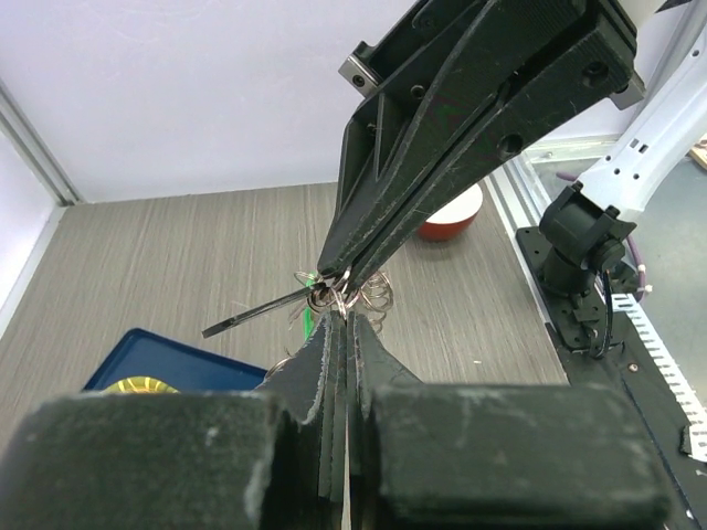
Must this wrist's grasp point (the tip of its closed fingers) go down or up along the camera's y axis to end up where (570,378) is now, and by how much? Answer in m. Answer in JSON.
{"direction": "down", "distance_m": 0.109}

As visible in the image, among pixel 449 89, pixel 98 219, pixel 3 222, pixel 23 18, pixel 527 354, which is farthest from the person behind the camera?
pixel 98 219

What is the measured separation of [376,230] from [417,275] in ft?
1.47

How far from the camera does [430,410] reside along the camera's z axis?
3.4cm

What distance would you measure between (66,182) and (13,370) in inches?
13.97

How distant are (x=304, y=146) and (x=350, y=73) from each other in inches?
22.27

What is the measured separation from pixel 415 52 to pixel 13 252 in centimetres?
71.9

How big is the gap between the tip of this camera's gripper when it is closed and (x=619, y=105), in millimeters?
128

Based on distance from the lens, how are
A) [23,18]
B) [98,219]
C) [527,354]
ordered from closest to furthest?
[527,354] < [23,18] < [98,219]

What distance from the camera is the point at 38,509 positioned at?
2.9cm

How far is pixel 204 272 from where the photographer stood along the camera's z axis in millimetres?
620

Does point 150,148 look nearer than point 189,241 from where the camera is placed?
No

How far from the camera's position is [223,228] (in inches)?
26.58

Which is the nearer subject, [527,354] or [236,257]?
[527,354]

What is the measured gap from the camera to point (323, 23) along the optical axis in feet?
1.95

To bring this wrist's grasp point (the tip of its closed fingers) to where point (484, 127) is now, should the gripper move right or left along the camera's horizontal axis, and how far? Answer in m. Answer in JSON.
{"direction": "right", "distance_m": 0.047}

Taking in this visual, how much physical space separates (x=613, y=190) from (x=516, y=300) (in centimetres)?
18.3

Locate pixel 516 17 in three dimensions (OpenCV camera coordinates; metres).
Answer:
(0.048, -0.074, 0.127)

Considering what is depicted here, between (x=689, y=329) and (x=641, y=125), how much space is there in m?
0.27

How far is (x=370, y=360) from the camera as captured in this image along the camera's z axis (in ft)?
0.32

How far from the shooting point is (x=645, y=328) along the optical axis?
0.53 m

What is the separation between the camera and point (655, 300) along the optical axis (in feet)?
1.81

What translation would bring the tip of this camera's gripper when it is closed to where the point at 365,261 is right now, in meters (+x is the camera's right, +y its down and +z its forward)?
(0.007, -0.020, 0.011)

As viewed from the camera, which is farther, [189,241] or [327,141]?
[327,141]

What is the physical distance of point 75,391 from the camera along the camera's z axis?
0.51m

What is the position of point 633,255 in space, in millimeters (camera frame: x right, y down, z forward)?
(386, -16, 594)

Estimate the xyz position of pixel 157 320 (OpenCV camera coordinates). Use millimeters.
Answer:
(-260, 71, 569)
